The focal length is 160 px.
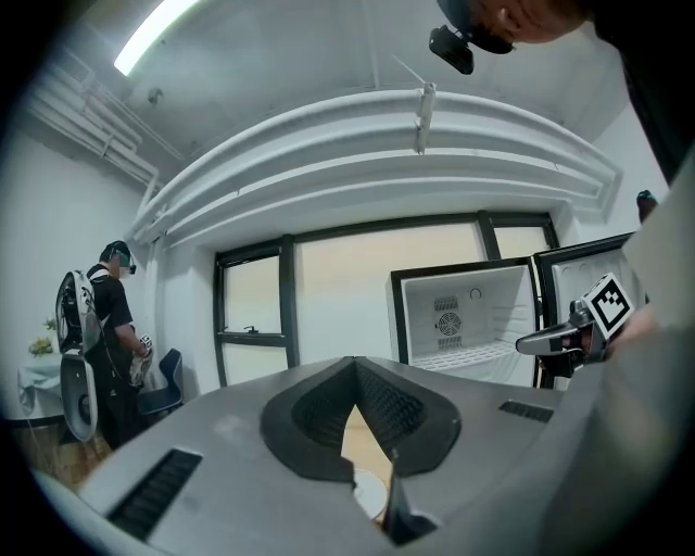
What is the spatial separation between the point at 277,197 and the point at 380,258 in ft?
3.046

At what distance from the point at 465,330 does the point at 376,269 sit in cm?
80.1

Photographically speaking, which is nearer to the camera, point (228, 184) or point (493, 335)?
point (493, 335)

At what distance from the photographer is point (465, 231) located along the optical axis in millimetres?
1163

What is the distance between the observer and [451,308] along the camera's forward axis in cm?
53.4

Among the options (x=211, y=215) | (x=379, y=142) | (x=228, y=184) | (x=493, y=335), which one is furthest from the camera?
(x=211, y=215)

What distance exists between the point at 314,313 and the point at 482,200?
1565mm

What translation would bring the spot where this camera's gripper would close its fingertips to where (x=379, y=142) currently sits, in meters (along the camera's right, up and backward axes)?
(0.150, 0.793, -0.640)

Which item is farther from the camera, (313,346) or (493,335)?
(313,346)

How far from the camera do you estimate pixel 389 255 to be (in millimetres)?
1239

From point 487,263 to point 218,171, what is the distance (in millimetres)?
1423

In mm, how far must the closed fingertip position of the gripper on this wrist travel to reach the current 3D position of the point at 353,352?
1169

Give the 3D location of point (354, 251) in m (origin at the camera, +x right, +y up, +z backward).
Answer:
(0.031, 0.203, -1.295)

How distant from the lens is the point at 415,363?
423 millimetres

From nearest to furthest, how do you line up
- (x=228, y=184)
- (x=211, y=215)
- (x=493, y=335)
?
(x=493, y=335) → (x=228, y=184) → (x=211, y=215)

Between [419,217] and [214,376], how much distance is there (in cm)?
243.6

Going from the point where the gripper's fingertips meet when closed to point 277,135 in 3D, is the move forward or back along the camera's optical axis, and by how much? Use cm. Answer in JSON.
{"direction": "forward", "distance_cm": 52.8}

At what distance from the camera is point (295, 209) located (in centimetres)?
110.0

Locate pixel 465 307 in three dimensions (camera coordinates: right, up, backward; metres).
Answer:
(0.418, -0.114, -0.524)

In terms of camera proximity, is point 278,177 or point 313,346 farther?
point 313,346

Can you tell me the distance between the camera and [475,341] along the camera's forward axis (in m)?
0.496

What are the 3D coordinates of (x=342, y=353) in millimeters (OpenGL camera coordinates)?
(-61, -582, -1174)

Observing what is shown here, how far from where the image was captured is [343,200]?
1.046 m

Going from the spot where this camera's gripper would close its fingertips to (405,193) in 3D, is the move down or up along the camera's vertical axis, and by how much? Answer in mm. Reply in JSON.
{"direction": "up", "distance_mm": 597}

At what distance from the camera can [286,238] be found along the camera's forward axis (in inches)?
53.00

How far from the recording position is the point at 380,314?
117.3 cm

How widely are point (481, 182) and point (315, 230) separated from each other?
1.344 m
